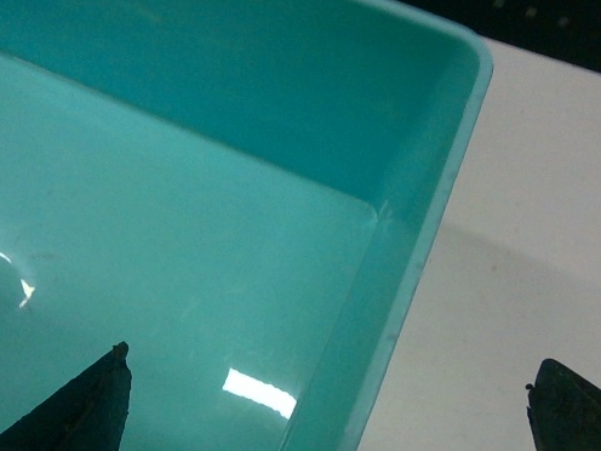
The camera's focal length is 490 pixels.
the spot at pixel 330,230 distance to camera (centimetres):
22.4
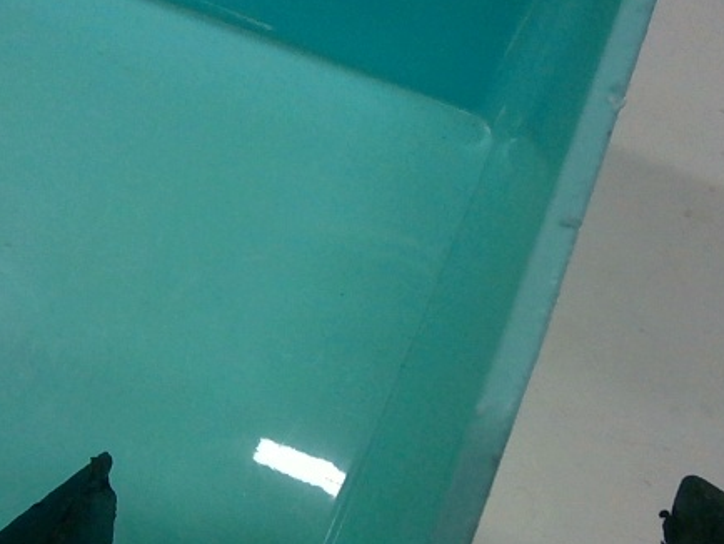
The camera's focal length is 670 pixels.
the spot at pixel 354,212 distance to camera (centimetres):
18.1
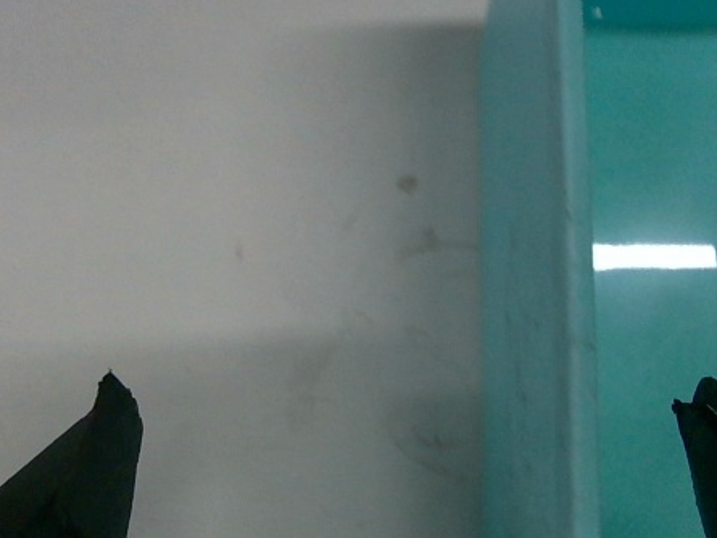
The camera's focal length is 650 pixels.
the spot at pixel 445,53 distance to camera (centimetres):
19.3
